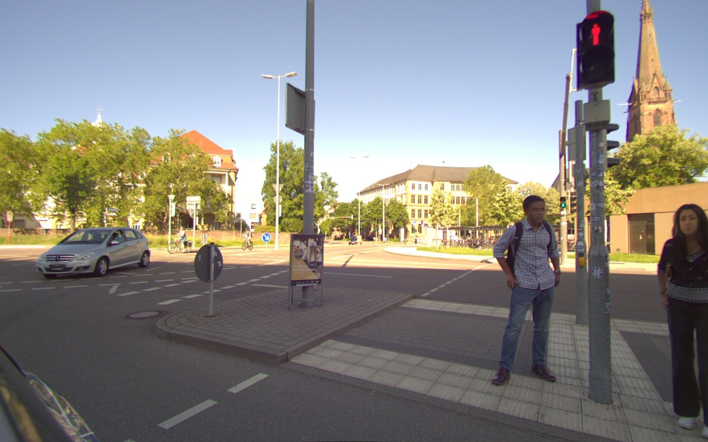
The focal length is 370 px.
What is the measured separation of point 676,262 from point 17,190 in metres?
71.0

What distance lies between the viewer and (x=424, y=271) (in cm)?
1320

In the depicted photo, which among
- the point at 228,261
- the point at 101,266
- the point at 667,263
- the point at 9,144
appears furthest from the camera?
the point at 9,144

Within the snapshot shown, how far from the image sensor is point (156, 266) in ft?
51.5

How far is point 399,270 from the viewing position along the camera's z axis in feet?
44.0

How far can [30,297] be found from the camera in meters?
8.35

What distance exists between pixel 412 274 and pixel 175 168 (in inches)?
2227

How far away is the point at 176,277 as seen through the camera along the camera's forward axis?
38.8 feet

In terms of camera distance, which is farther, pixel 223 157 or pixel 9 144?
pixel 223 157

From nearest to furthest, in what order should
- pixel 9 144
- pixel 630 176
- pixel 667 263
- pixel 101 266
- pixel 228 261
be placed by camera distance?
pixel 667 263 < pixel 101 266 < pixel 228 261 < pixel 9 144 < pixel 630 176

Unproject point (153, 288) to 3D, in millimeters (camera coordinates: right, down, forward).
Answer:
(-5025, 1743, 9504)

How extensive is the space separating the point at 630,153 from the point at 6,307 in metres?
92.3

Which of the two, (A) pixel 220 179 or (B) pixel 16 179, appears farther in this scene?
(A) pixel 220 179

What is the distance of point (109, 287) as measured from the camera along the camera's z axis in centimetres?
989

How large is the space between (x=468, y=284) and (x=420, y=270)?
144 inches

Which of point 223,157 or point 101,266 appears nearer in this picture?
point 101,266

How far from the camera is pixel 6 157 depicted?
54.5m

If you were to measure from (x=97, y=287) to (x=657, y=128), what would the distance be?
3200 inches

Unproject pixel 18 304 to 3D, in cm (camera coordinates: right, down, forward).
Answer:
(-672, 168, 750)

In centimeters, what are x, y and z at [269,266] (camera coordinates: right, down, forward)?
(-319, 185, 1485)

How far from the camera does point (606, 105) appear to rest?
306cm

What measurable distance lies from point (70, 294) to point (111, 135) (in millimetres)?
60486

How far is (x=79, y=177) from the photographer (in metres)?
40.9
